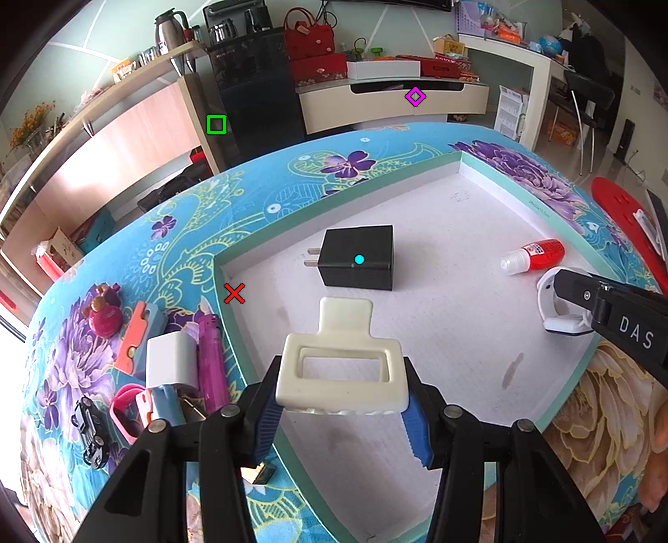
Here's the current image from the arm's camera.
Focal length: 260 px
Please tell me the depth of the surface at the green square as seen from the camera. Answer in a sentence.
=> Relative to the camera, the surface at the green square sits at a depth of 41.6 inches.
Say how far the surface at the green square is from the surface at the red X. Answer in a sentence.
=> The Euclidean distance from the surface at the green square to the surface at the red X measures 54.8 inches.
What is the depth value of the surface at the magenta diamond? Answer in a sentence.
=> Measured from the camera, the surface at the magenta diamond is 42.3 inches away.
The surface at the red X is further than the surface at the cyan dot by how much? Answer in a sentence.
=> The camera's distance to the surface at the red X is greater than its distance to the surface at the cyan dot by 1.3 inches.
